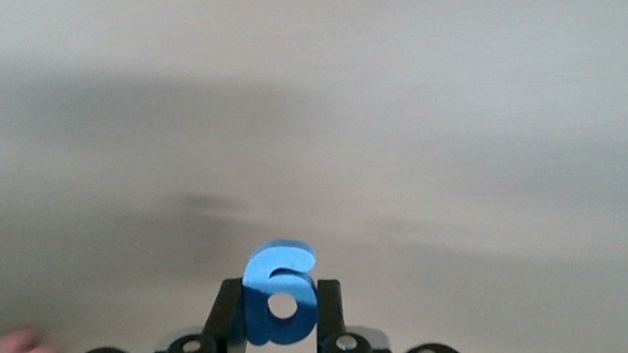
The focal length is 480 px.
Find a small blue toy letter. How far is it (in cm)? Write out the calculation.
Location: (278, 268)
Edge pixels: (277, 241), (282, 343)
Apparent size = √((282 − 277)² + (343 − 241)²) = 102 px
Physical size ≈ 3.4 cm
Depth = focal length × physical size ÷ apparent size = 480 × 3.4 ÷ 102 = 16.0 cm
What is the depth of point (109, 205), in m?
0.23
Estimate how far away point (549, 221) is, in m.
0.24
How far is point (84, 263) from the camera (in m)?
0.24
